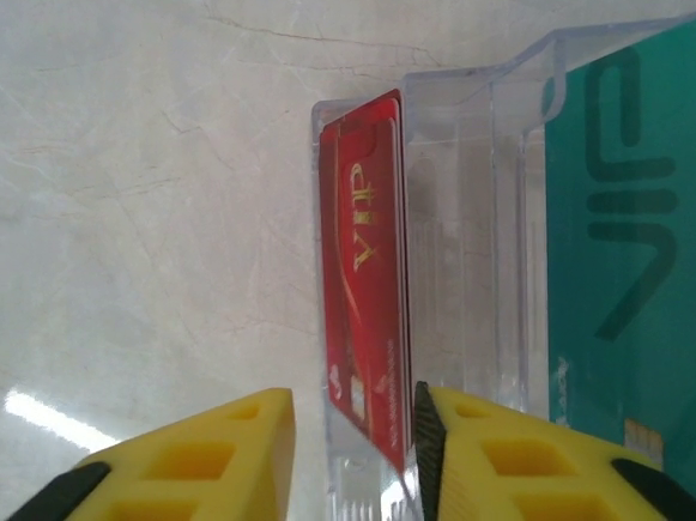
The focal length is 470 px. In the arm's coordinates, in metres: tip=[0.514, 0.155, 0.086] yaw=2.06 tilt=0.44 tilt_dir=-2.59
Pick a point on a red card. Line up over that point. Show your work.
Red card: pixel (364, 282)
Spot straight below the gripper: (359, 364)
Offset right in the picture ~ 0.001 m
Offset up in the picture ~ 0.022 m
Picture right, in the arm's axes = (cos(yaw), sin(yaw)) = (cos(2.06), sin(2.06)) = (-0.470, 0.883)
Picture up, in the arm's axes = (-sin(yaw), cos(yaw)) = (-0.883, -0.470)
Move = offset right * picture right + offset up * picture up = 0.001 * (-0.470, 0.883) + 0.022 * (-0.883, -0.470) = (-0.020, -0.009) m
Goal = tip + move = (0.514, 0.155) + (-0.020, -0.009) = (0.494, 0.146) m
Distance to move = sqrt((-0.020)**2 + (-0.009)**2) = 0.022 m
Lined up to begin with (within 0.02 m)? 0.022 >= 0.02, so no
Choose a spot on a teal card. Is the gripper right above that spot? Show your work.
Teal card: pixel (642, 270)
Spot straight below the gripper: (359, 364)
Offset right in the picture ~ 0.053 m
Offset up in the picture ~ 0.029 m
Picture right, in the arm's axes = (cos(yaw), sin(yaw)) = (cos(2.06), sin(2.06)) = (-0.470, 0.883)
Picture up, in the arm's axes = (-sin(yaw), cos(yaw)) = (-0.883, -0.470)
Move = offset right * picture right + offset up * picture up = 0.053 * (-0.470, 0.883) + 0.029 * (-0.883, -0.470) = (-0.051, 0.033) m
Goal = tip + move = (0.514, 0.155) + (-0.051, 0.033) = (0.463, 0.188) m
Distance to move = sqrt((-0.051)**2 + 0.033**2) = 0.061 m
Lined up (within 0.02 m)? 0.061 >= 0.02, so no
